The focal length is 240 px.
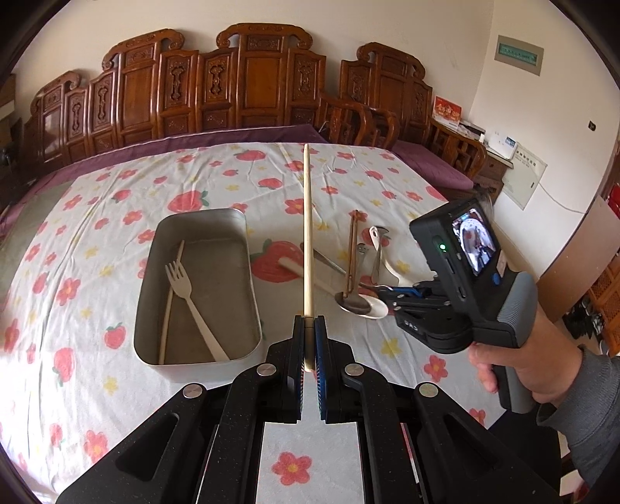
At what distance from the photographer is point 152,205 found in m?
0.379

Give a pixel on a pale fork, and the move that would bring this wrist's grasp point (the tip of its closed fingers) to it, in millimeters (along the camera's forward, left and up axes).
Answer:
(185,295), offset (126, 148, -2)

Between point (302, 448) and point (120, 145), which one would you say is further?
point (120, 145)

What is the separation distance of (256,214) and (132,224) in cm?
23.4

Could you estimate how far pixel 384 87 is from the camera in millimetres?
1134

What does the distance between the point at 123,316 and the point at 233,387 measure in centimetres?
26.1

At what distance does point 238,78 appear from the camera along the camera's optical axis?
0.928 m

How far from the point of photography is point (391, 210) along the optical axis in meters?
0.462

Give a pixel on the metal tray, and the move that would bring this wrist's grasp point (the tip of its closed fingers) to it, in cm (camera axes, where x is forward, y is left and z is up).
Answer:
[193, 233], offset (18.1, 16.6, 7.9)

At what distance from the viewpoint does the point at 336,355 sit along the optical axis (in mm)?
90

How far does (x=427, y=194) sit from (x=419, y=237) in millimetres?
488

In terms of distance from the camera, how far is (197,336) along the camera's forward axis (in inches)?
9.07

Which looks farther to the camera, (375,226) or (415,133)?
(415,133)

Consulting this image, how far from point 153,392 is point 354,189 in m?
0.508

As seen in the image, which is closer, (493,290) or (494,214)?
(493,290)

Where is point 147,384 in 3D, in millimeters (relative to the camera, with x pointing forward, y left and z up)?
(181, 168, -125)

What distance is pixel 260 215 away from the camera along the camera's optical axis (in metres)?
0.390

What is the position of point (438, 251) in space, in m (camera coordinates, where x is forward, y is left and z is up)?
(0.151, -0.091, 0.009)

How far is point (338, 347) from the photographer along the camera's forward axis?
0.095 m
